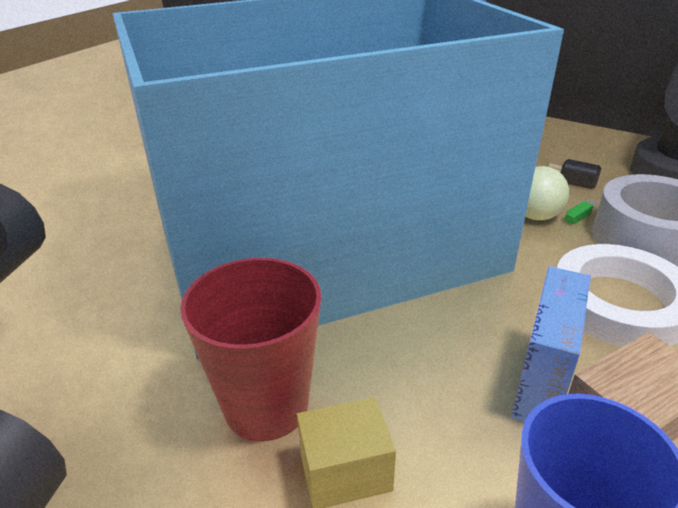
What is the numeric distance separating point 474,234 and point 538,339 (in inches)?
6.01

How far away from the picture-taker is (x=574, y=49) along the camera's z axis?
2.937ft

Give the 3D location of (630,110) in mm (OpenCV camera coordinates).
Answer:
(463, -228, 896)

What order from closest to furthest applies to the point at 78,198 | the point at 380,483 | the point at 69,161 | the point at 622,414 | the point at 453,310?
the point at 622,414 < the point at 380,483 < the point at 453,310 < the point at 78,198 < the point at 69,161

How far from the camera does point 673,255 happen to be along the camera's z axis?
1.696 ft

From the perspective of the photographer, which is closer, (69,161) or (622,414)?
(622,414)

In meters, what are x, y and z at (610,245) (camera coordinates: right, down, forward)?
(0.253, -0.008, 0.526)

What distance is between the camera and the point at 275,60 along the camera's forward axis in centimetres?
53.9

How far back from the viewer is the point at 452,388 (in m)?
0.420

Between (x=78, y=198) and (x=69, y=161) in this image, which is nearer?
(x=78, y=198)

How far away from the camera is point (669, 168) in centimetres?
63.1

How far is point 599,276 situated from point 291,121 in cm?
33.4

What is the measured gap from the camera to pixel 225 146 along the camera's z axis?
36.0cm

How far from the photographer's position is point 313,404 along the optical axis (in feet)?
1.344

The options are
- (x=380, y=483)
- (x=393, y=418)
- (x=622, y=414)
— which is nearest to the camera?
(x=622, y=414)

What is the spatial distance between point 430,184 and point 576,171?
30.0cm

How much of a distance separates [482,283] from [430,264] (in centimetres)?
6.6

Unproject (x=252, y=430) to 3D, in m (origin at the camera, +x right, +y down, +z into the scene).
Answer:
(-0.058, 0.118, 0.375)

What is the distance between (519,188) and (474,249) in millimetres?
65

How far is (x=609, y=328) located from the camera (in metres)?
0.448

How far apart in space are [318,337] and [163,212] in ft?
0.552

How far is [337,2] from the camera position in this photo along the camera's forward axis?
0.531 meters
